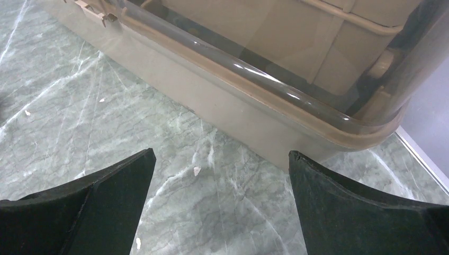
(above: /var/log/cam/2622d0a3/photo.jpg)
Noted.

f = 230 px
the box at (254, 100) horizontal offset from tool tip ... 20 millimeters to the right
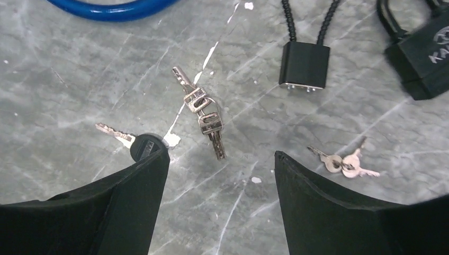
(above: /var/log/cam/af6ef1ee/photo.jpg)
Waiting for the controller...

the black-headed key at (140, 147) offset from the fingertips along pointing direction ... 28 millimeters
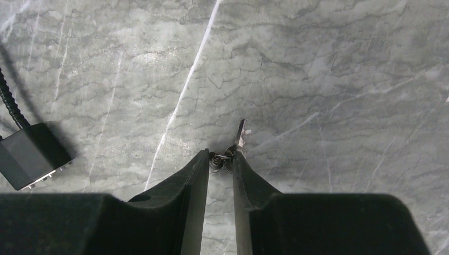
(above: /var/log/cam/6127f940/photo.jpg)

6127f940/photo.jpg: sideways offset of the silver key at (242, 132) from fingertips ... 15 millimeters to the right
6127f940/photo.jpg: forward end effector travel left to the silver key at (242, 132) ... 13 millimeters
